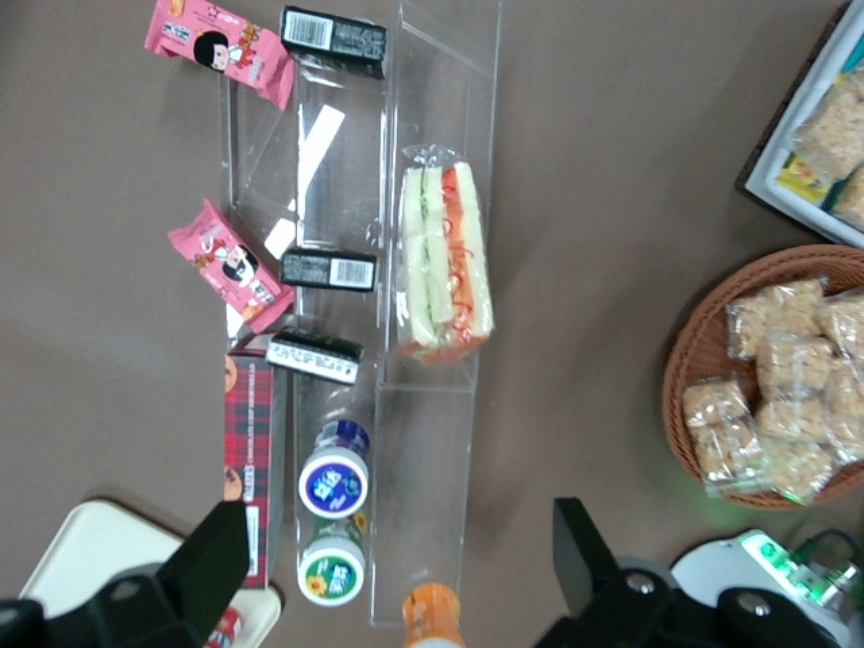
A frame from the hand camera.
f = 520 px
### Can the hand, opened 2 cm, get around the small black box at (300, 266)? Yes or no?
no

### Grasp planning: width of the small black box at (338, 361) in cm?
3.4 cm

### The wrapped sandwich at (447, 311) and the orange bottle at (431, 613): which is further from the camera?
the orange bottle

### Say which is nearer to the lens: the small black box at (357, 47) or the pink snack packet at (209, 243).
the small black box

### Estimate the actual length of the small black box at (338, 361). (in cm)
7.2 cm

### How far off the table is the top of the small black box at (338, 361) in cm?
14.3 cm

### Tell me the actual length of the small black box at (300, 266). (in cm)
7.1 cm

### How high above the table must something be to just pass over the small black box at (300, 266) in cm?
14.3 cm

